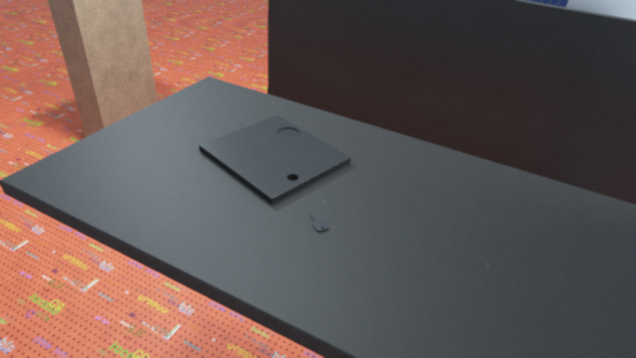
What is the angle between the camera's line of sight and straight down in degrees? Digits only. 54
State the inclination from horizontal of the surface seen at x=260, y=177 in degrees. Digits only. 0
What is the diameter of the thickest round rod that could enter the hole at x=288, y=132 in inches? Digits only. 1.7
